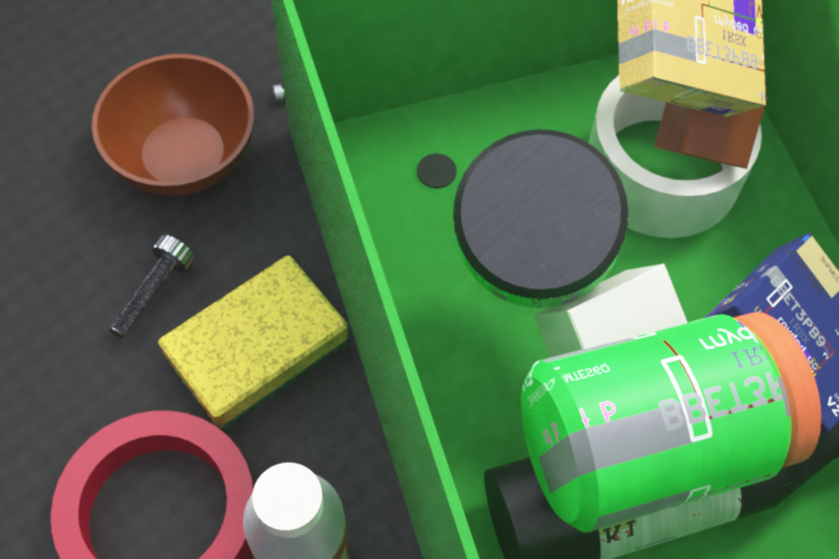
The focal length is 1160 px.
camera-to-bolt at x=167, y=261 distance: 670 mm
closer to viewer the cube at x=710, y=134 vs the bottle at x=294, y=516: the bottle
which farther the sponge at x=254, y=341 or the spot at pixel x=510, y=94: the spot at pixel x=510, y=94
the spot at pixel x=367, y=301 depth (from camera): 547 mm
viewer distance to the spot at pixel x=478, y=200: 562 mm
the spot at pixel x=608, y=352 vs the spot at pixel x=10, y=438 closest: the spot at pixel x=608, y=352
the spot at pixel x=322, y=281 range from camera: 683 mm
